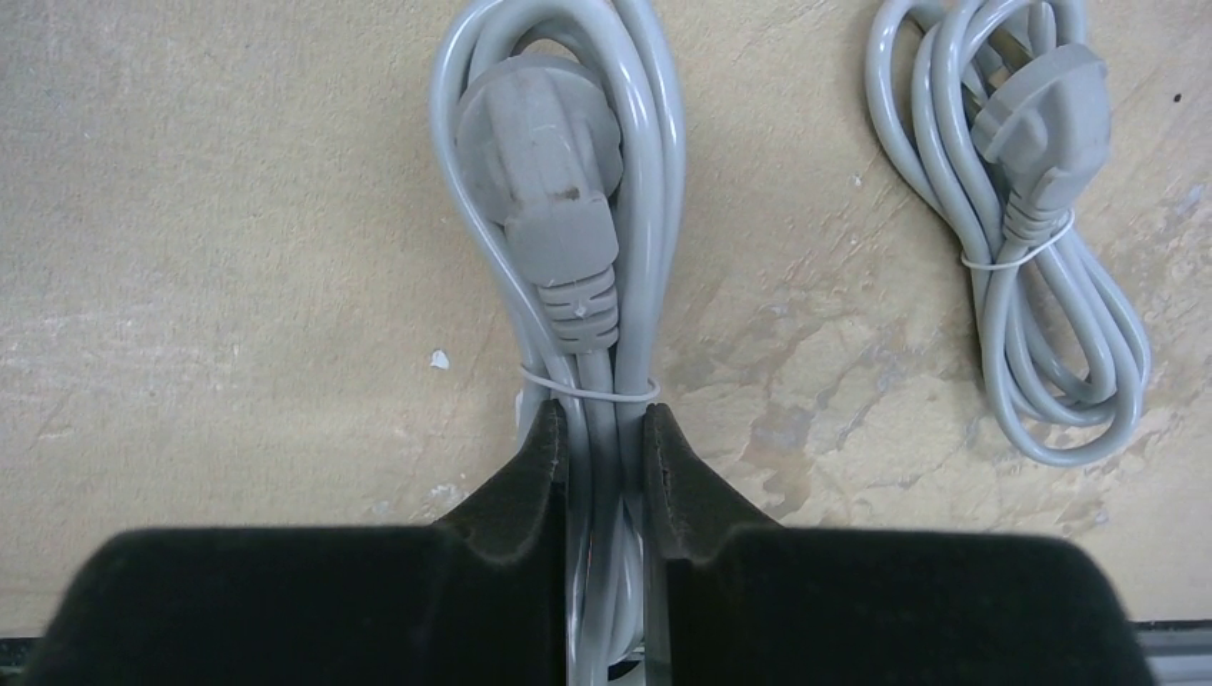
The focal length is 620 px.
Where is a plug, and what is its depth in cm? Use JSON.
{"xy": [536, 132], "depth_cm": 10.6}
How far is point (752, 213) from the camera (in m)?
0.195
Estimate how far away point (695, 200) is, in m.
0.188
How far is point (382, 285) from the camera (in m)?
0.170
